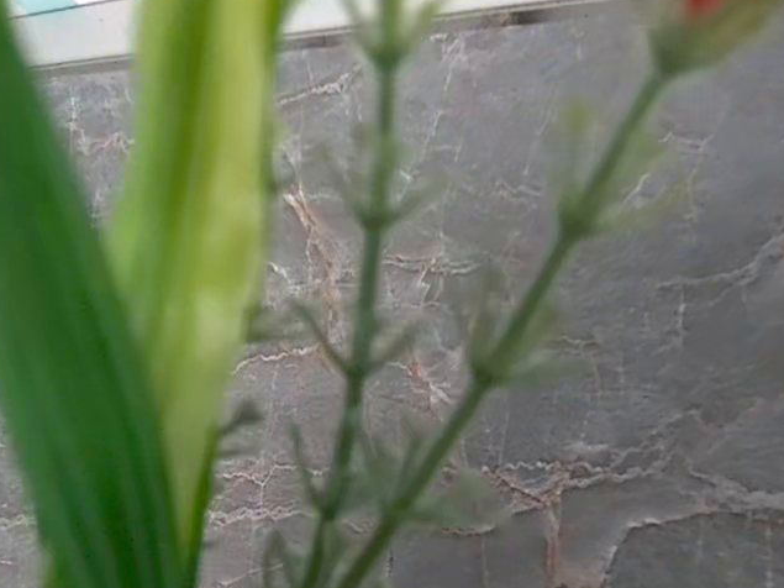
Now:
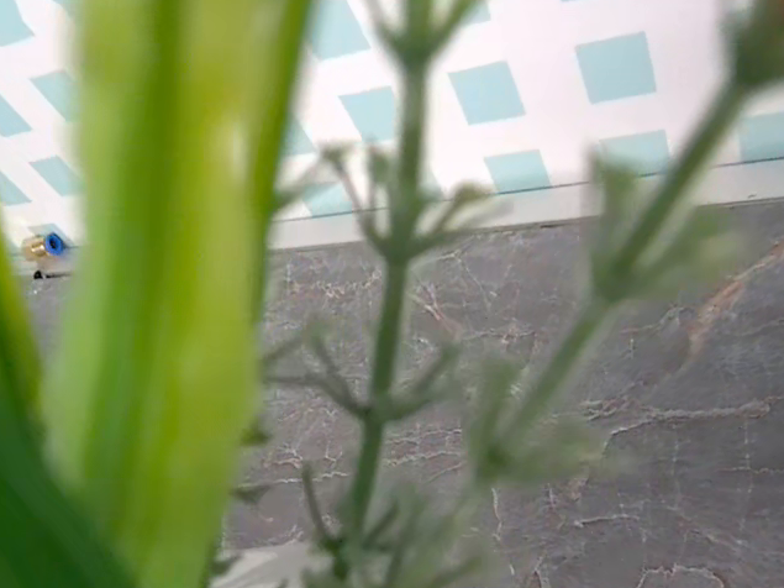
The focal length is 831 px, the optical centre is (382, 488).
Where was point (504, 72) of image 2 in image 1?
out of view
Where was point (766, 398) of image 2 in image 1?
out of view
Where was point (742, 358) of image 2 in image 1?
out of view
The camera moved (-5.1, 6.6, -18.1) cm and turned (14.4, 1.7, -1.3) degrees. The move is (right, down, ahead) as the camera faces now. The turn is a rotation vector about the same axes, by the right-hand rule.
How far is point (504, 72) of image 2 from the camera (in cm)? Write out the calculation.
In image 1: out of view, so can't triangulate
Estimated depth ≈ 36.9 cm
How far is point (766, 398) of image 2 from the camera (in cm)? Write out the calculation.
In image 1: out of view, so can't triangulate
Estimated depth ≈ 30.5 cm
